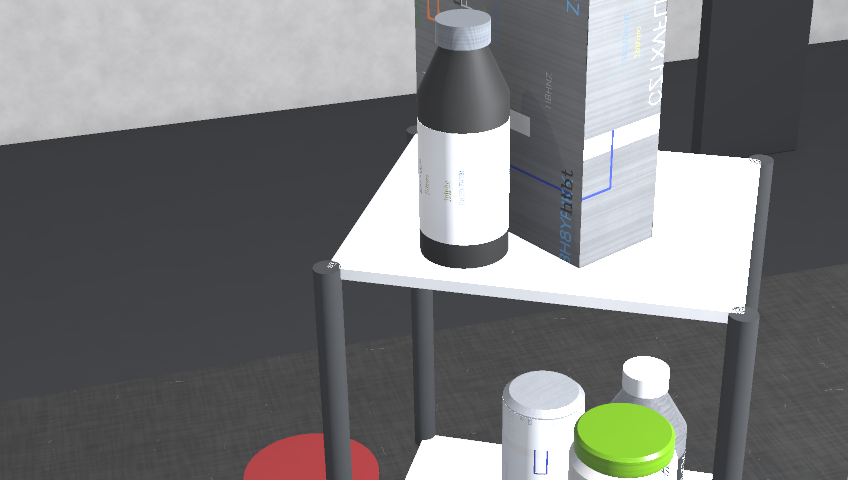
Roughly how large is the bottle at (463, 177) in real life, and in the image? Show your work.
Actual size ≈ 14.4 cm
Edges: (463, 9), (463, 268)
Size in pixels = 268 − 9 = 259 px
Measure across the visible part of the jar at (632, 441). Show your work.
Actual size ≈ 6.0 cm
Edges: (573, 441), (674, 441)
Size in pixels = 674 − 573 = 101 px
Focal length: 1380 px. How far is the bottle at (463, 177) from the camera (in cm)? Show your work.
Distance = focal length × actual size ÷ size in pixels = 1380 × 14.4 ÷ 259 = 76.7 cm
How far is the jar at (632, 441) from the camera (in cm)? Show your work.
Distance = focal length × actual size ÷ size in pixels = 1380 × 6.0 ÷ 101 = 82.0 cm
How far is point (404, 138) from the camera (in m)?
3.418
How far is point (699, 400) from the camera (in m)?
1.117
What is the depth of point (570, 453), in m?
0.849
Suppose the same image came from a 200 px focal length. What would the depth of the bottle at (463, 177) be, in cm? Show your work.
Distance = focal length × actual size ÷ size in pixels = 200 × 14.4 ÷ 259 = 11.1 cm
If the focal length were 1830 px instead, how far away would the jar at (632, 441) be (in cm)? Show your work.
Distance = focal length × actual size ÷ size in pixels = 1830 × 6.0 ÷ 101 = 108.7 cm
